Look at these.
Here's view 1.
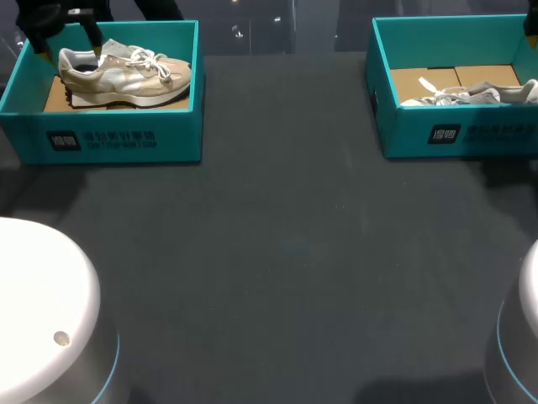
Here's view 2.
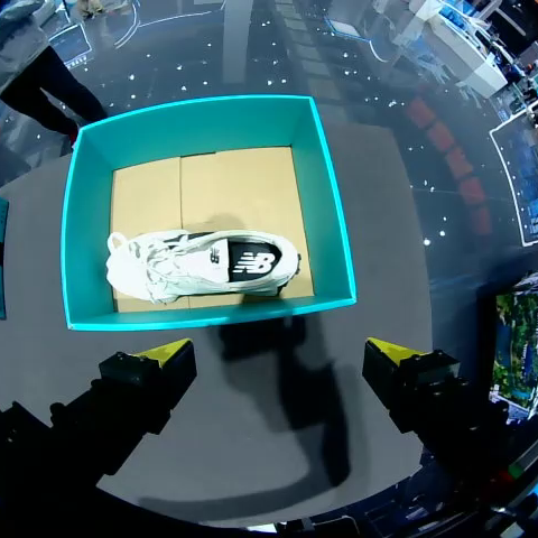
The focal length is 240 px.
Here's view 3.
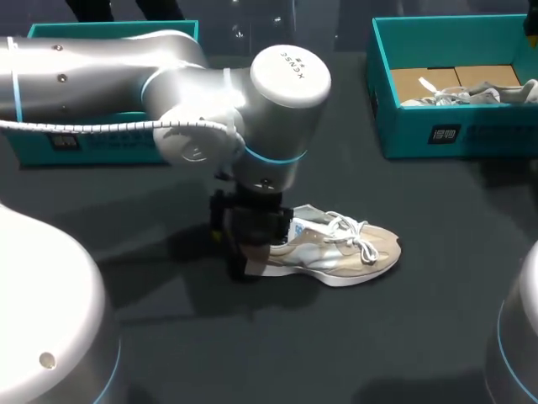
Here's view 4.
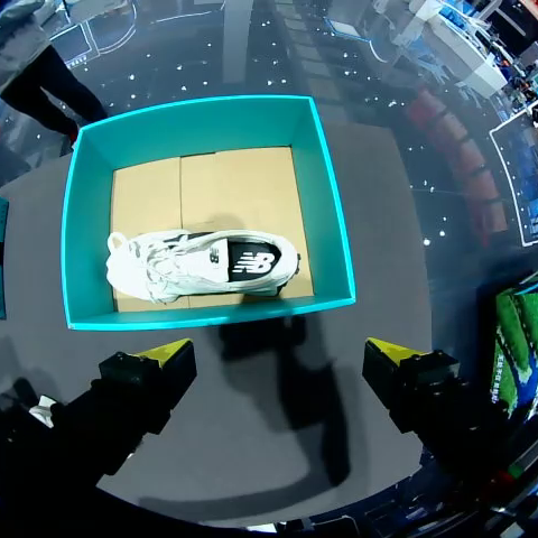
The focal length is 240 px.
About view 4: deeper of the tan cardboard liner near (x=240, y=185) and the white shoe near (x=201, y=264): tan cardboard liner
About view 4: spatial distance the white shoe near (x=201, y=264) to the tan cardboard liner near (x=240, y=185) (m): 0.184
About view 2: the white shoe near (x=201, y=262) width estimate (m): 0.077
